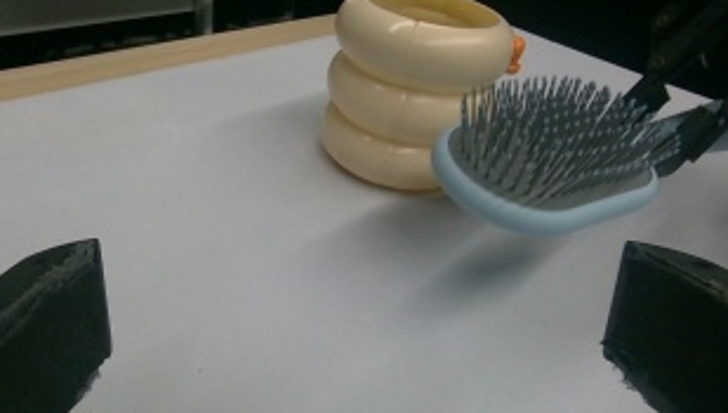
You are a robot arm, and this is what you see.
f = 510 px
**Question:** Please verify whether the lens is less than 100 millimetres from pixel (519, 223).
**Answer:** No

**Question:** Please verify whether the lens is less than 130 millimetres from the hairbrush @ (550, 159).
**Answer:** No

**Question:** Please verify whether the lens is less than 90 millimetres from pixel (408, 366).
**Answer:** No

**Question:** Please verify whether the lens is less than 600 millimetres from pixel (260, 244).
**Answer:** Yes

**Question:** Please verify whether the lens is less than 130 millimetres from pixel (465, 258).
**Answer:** No

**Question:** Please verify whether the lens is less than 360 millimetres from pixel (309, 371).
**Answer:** Yes

